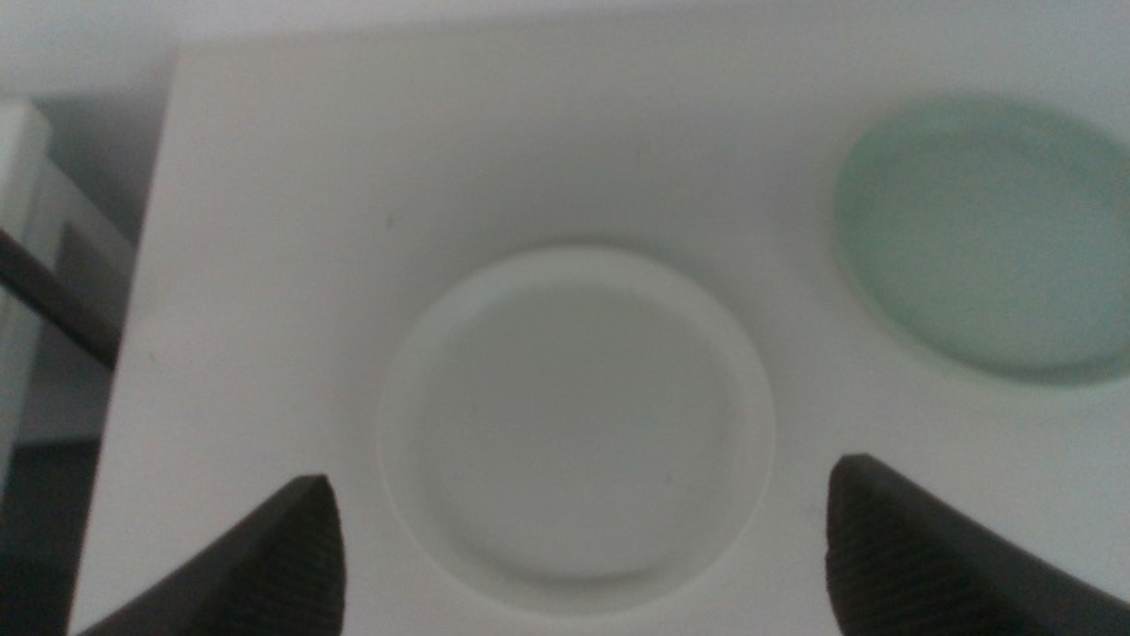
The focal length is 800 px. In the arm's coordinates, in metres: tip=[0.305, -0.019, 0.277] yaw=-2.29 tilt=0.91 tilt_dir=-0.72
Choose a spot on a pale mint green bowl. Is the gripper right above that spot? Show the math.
Pale mint green bowl: pixel (982, 188)
Spot straight below the gripper: below the image
Offset right in the image: about 0.224 m
Offset up in the image: about 0.242 m
Image right, in the arm's axes = (cos(yaw), sin(yaw)) = (cos(-2.29), sin(-2.29)) = (-0.659, -0.752)
Image up, in the arm's axes = (-sin(yaw), cos(yaw)) = (0.752, -0.659)
Move = offset right * image right + offset up * image up = 0.224 * (-0.659, -0.752) + 0.242 * (0.752, -0.659) = (0.034, -0.328) m
Goal = tip + move = (0.305, -0.019) + (0.034, -0.328) = (0.339, -0.347) m
Length of the move = sqrt(0.034^2 + (-0.328)^2) = 0.330 m
Lined up (within 0.02 m)? 0.330 >= 0.02, so no
